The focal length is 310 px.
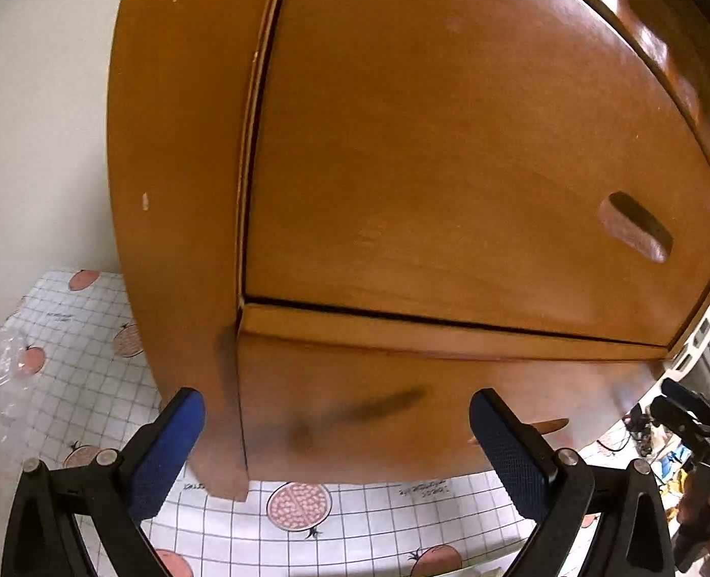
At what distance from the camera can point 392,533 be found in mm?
257

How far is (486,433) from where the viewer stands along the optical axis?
10.0 cm

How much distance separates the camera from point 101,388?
0.950 feet

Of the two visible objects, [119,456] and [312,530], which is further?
[312,530]

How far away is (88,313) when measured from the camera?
1.203ft

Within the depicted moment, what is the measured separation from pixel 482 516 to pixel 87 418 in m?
0.504

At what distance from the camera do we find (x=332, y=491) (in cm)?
28.7

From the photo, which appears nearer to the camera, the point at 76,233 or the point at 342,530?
the point at 342,530

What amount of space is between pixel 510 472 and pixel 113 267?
25.44 inches

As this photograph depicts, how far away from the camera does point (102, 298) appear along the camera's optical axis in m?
0.401

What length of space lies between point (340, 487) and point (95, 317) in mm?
442

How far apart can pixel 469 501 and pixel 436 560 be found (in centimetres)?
9.0

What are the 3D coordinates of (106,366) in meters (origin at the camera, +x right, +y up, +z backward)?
(-0.337, -0.104, -0.316)

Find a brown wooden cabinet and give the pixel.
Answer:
(439,156)

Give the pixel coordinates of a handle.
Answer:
[547, 426]

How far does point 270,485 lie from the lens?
0.900ft

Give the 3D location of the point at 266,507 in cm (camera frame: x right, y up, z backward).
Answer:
(-8.8, -22.4, -25.3)

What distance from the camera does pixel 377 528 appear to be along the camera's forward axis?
0.852 feet

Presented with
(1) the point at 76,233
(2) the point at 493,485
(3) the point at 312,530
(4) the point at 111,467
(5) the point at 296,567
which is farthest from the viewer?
(1) the point at 76,233
